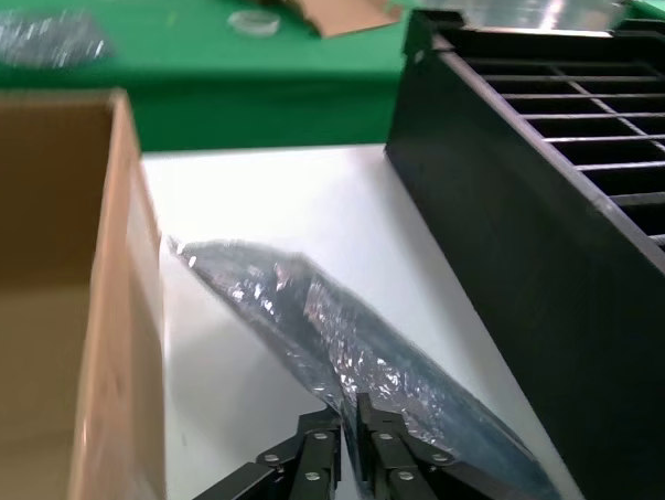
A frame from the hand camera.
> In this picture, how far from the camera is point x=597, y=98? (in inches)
~16.1 inches
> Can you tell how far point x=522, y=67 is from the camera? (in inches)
~17.8 inches
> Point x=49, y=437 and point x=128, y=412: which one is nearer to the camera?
Point x=128, y=412
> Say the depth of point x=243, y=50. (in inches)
~30.1 inches
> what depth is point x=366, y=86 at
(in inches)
~31.0 inches
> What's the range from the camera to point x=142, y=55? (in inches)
~27.6 inches
